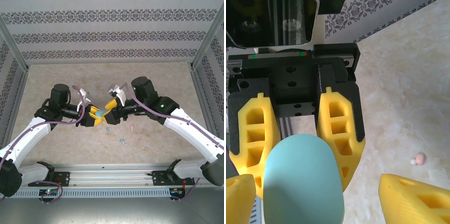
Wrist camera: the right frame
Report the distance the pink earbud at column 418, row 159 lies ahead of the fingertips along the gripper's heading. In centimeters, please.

About 20.4 cm.

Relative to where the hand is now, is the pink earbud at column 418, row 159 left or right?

Right.

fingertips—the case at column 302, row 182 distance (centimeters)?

About 0.8 cm.

